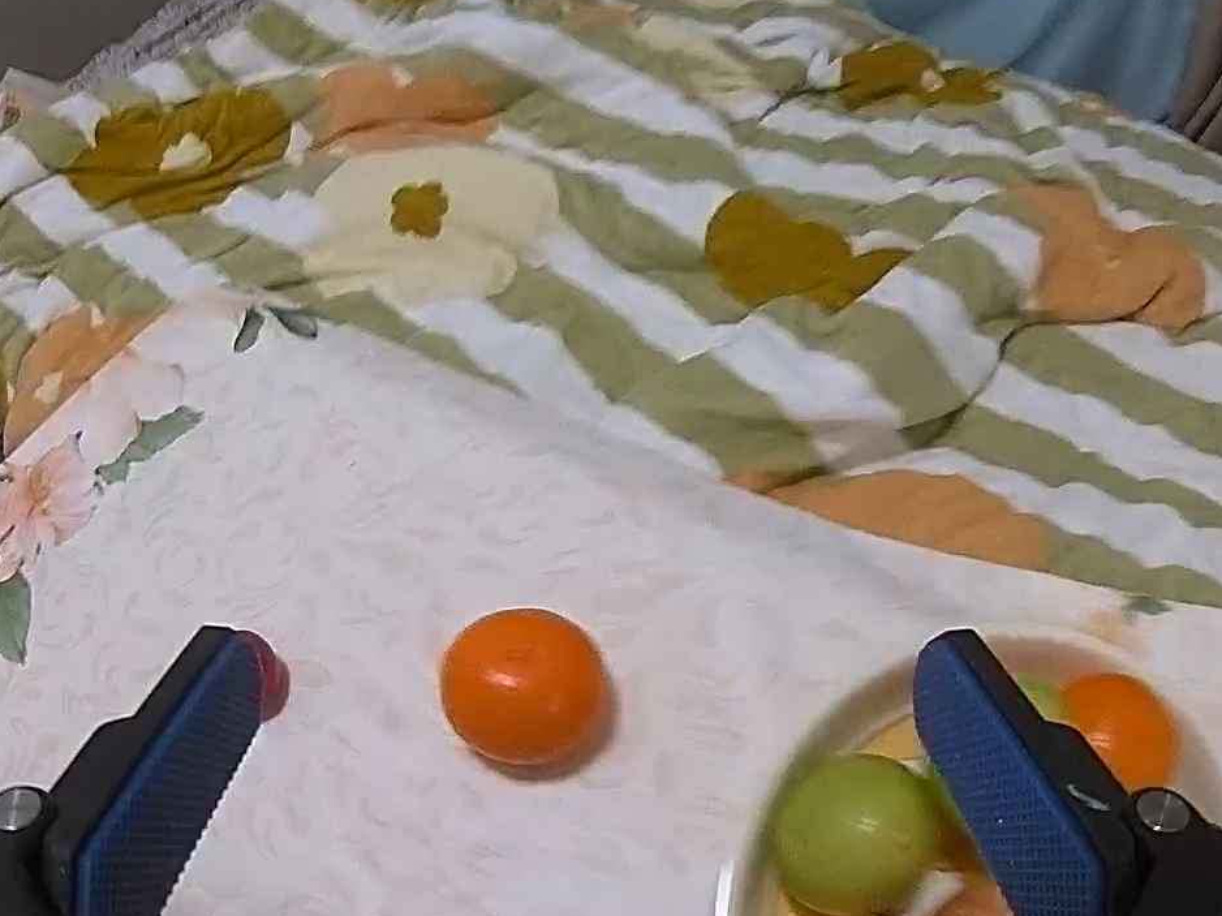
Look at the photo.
> Relative to the green apple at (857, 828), is the camera's pointing error a rightward one?
No.
> Suppose a haze effect is added that grows stronger toward the top of the picture; which of the green apple or the orange at (525, 680) looks hazier?
The orange.
> If you rotated the image a full 360 degrees, which side of the orange at (525, 680) would the green apple be on, left or right?
Right.
> Which of the green apple or the orange at (525, 680) has the larger y coordinate if y increases upward in the image?
The orange.
